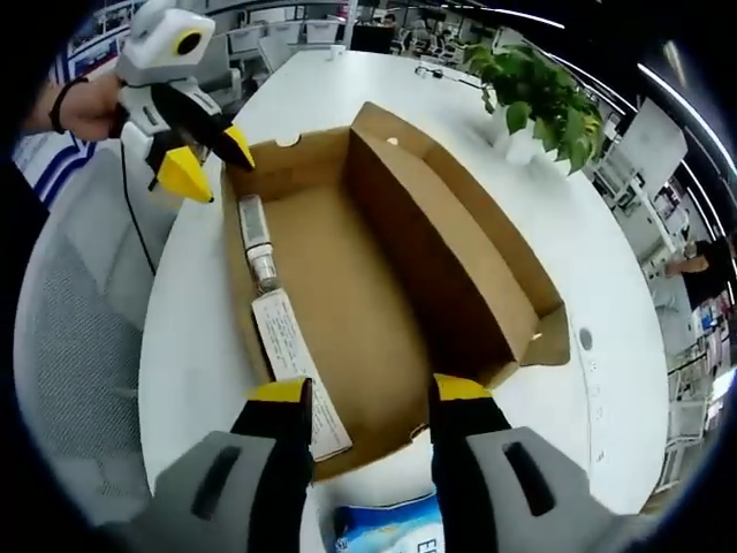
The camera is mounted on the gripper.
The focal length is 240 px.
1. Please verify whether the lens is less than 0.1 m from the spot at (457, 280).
No.
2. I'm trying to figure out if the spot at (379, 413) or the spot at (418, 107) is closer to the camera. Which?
spot at (379, 413)
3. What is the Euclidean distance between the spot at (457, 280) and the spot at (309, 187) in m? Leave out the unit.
0.22
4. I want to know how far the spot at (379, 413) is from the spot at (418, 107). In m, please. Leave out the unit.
0.67
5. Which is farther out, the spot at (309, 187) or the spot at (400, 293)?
spot at (309, 187)
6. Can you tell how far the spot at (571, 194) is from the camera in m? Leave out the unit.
0.47
